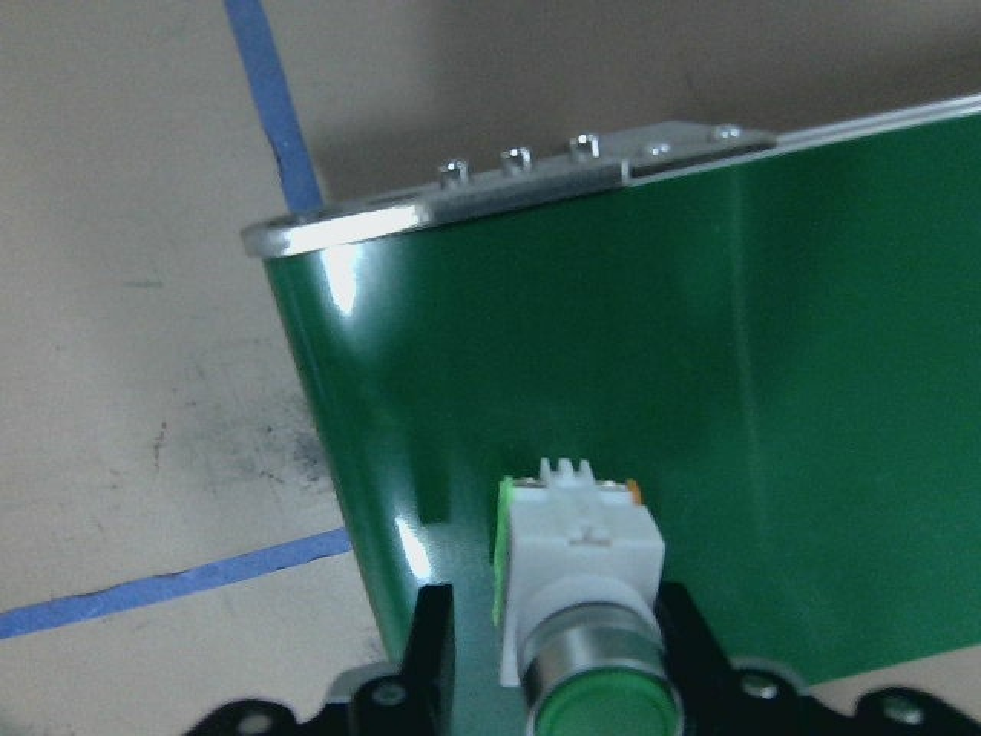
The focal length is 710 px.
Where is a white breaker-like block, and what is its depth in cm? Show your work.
Pixel: (584, 540)
Edge pixels: (508, 571), (659, 578)
Size in pixels = √((659 − 508)² + (578 − 571)²) = 151 px
Real size ≈ 2.9 cm
Depth = focal length × real size / size in pixels = 710 × 2.9 / 151 = 13.6 cm
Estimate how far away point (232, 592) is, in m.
0.26
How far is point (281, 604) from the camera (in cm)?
26.0
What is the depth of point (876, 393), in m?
0.18
